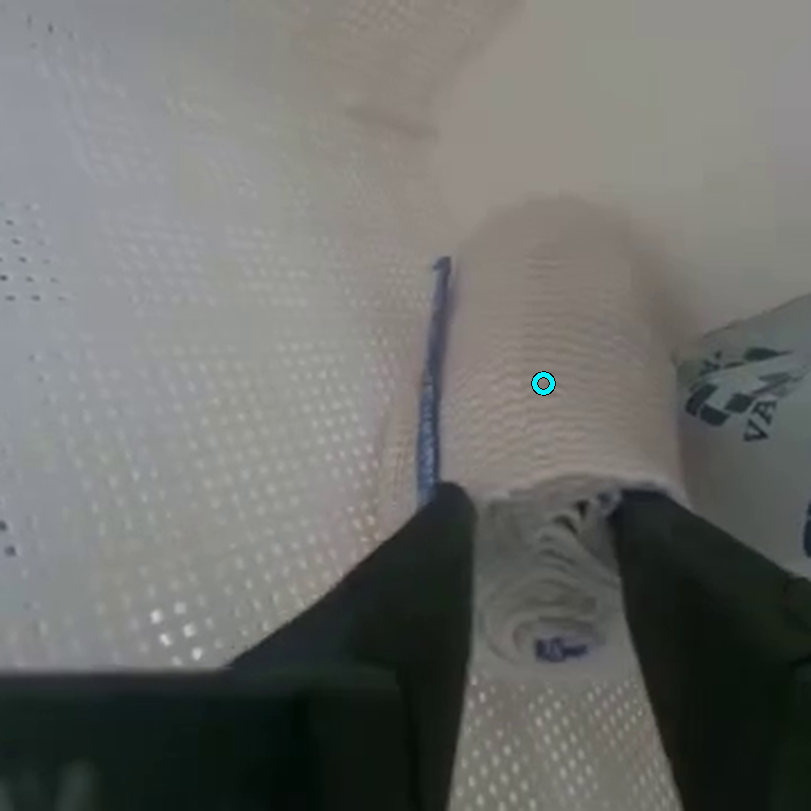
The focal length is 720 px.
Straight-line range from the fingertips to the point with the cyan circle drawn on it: 2.2 cm.
